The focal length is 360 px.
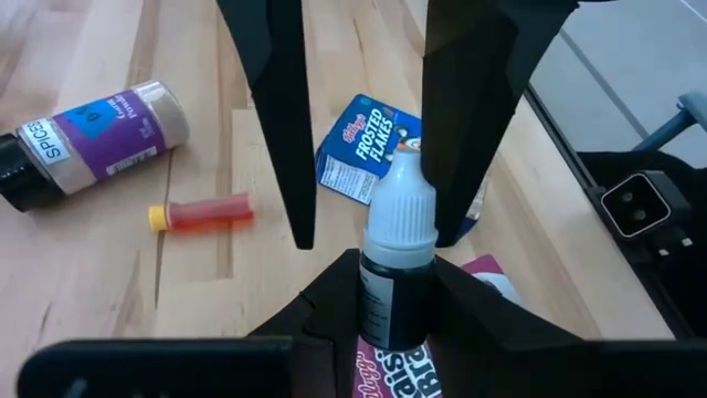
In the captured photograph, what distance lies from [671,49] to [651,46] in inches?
6.41

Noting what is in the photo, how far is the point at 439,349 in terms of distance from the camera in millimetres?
85

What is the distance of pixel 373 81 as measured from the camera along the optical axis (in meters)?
0.371

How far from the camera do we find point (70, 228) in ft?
0.746

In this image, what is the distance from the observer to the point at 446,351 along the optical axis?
8.0cm

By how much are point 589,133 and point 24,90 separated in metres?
2.170

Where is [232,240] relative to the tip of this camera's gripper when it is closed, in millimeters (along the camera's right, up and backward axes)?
(-95, -7, -135)

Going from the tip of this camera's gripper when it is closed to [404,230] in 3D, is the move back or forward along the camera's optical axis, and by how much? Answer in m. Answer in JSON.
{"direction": "back", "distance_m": 0.031}

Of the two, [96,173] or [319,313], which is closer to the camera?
[319,313]

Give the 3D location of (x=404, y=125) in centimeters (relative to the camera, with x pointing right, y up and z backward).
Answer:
(3.8, 6.0, -28.3)

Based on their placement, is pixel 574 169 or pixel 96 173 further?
pixel 574 169

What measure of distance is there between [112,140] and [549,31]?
0.248 m

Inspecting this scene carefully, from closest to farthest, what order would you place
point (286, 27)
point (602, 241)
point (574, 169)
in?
point (286, 27), point (602, 241), point (574, 169)

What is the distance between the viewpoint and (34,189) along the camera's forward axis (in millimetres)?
208

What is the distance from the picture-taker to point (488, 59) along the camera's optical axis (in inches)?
2.90

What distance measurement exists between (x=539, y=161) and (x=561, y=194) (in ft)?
0.128

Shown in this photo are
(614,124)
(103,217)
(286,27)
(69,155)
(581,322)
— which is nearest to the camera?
(286,27)

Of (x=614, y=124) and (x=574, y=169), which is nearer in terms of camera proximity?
(x=574, y=169)

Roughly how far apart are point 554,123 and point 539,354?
410mm

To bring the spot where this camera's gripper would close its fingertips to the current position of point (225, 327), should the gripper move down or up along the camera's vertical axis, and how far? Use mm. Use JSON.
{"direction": "down", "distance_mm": 56}

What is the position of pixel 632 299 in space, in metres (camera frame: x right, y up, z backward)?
(0.220, -0.077, -0.283)

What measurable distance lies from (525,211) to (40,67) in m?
0.427

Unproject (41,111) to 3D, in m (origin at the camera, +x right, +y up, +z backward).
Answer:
(-0.241, 0.070, -0.271)

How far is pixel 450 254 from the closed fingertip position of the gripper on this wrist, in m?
0.175

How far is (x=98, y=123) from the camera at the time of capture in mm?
222

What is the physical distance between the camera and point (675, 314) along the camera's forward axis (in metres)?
0.281

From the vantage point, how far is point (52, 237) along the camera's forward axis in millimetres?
222
